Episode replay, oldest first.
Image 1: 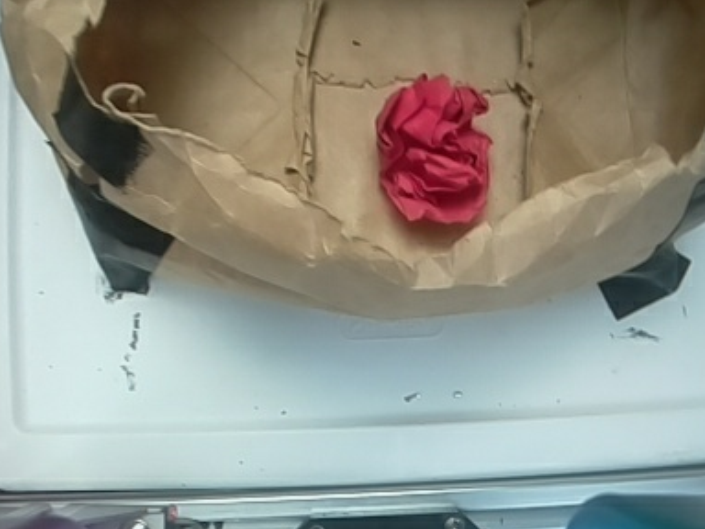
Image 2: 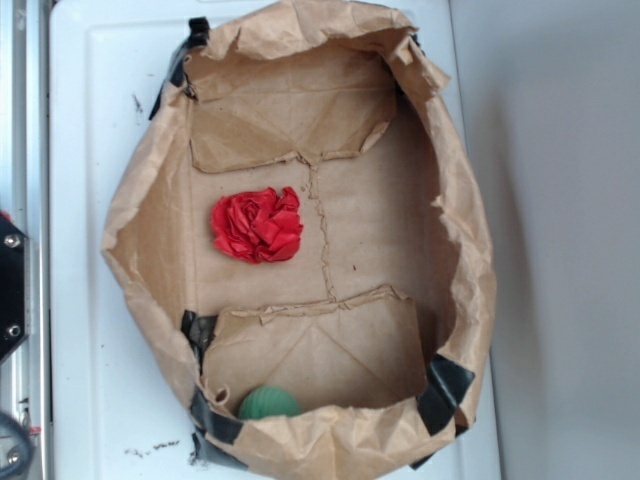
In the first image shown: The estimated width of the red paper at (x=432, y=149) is 5.1 cm.
